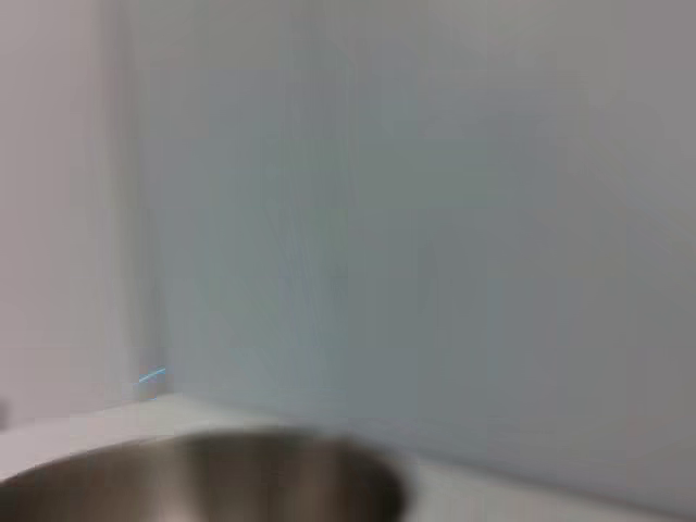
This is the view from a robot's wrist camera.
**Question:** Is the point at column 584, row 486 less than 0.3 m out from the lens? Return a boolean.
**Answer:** false

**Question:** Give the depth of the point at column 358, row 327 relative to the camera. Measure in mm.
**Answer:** 623 mm

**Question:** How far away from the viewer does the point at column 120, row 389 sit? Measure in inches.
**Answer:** 36.1 in

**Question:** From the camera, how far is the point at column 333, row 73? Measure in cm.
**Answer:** 60.8 cm

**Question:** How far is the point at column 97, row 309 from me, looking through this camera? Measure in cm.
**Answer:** 89.3 cm

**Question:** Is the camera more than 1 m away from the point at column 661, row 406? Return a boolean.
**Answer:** false

